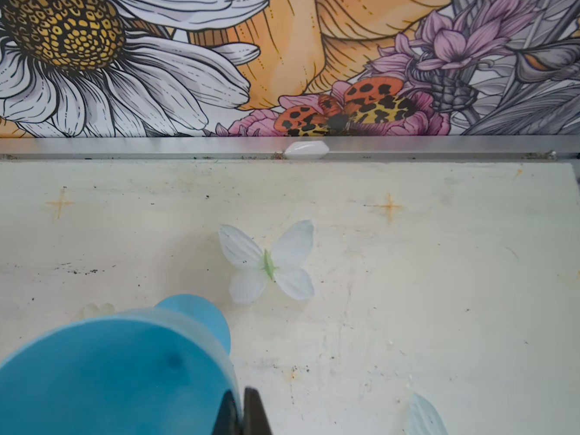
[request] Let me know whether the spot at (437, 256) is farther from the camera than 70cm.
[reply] no
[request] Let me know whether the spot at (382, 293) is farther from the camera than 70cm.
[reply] no
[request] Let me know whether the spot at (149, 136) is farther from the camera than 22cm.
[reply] yes
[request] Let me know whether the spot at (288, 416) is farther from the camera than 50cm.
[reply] no
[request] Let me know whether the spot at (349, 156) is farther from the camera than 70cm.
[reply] no
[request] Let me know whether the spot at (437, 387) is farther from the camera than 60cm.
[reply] no
